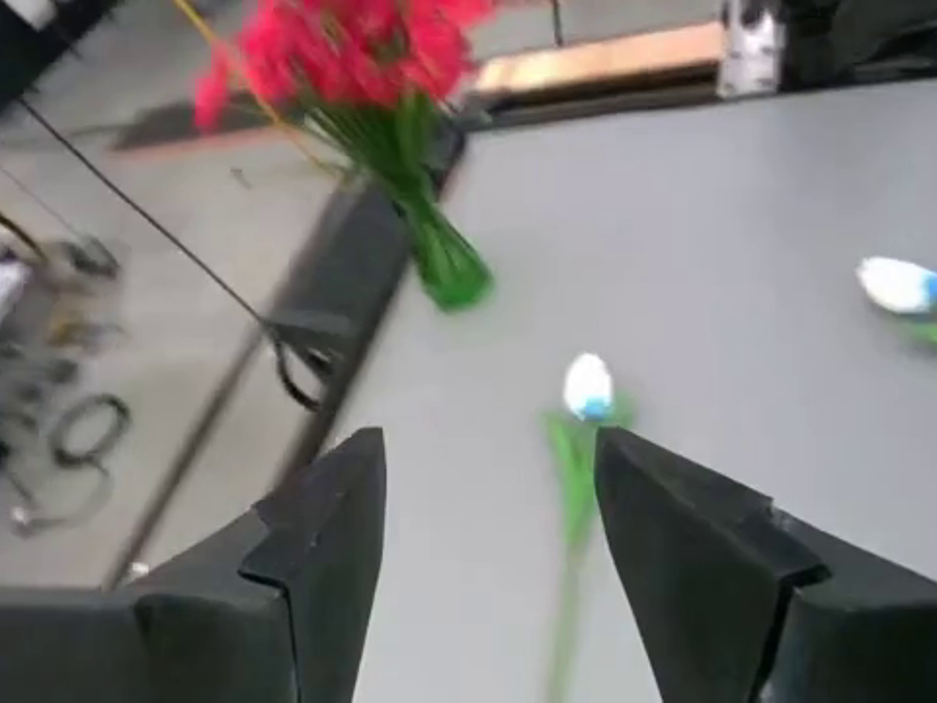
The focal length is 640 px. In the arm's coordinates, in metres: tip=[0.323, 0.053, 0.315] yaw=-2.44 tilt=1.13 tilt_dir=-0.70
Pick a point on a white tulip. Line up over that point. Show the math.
White tulip: pixel (908, 289)
Spot straight below the gripper: below the picture
Error right in the picture ≈ 0.224 m
Error up in the picture ≈ 0.256 m
Picture right, in the arm's axes = (cos(yaw), sin(yaw)) = (cos(-2.44), sin(-2.44)) = (-0.764, -0.645)
Picture up, in the arm's axes = (-sin(yaw), cos(yaw)) = (0.645, -0.764)
Move = error right × picture right + error up × picture up = 0.224 × (-0.764, -0.645) + 0.256 × (0.645, -0.764) = (-0.006, -0.340) m
Target = tip + move = (0.323, 0.053) + (-0.006, -0.340) = (0.317, -0.287) m
Distance to move = √((-0.006)² + (-0.340)²) = 0.340 m
Lined up already (within 0.02 m)? 0.340 ≥ 0.02, so no
